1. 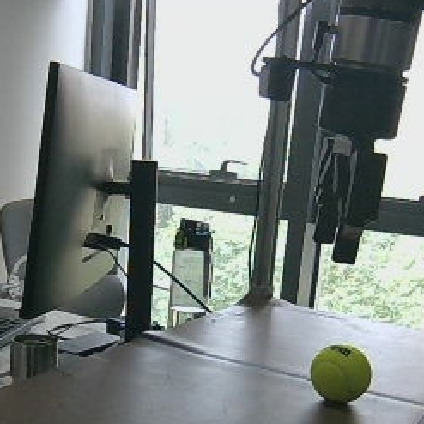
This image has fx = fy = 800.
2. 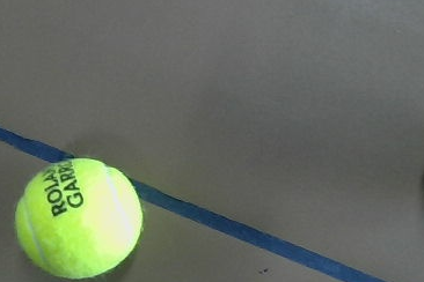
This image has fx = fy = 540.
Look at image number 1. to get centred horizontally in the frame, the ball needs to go left.
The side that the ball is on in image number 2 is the left.
